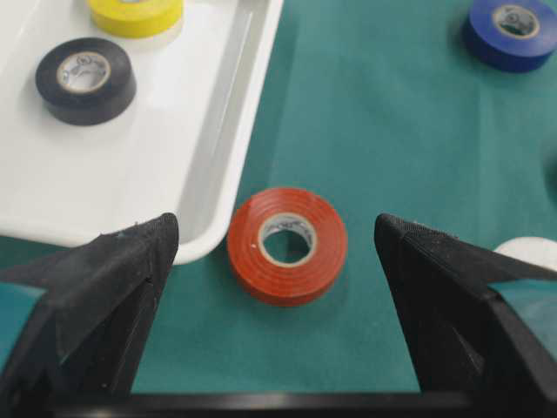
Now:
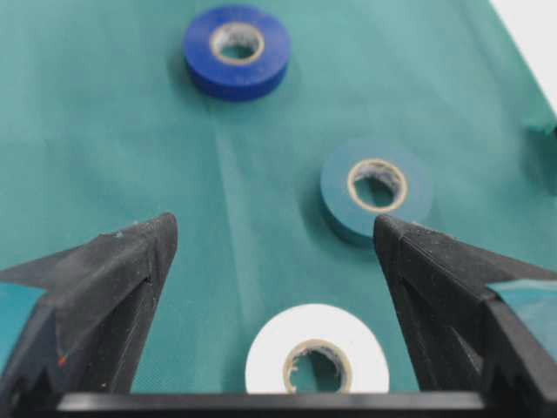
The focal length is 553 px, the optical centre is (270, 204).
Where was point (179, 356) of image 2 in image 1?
hidden
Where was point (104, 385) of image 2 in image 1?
on the gripper
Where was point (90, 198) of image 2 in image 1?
[366, 109]
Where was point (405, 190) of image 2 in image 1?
out of view
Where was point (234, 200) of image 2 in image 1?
[487, 145]
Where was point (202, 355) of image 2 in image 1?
hidden
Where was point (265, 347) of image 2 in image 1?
hidden
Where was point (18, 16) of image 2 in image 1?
out of view
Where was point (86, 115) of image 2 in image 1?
[373, 47]
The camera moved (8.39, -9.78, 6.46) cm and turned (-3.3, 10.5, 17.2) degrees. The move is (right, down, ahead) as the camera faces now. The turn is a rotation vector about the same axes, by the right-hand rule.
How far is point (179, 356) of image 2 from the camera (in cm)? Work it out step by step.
Match in image 1: hidden, so can't triangulate
Depth by eye ≈ 31.1 cm
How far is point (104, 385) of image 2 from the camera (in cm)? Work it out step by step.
Match in image 1: it moves with the camera, so can't triangulate
Depth by eye ≈ 12.3 cm
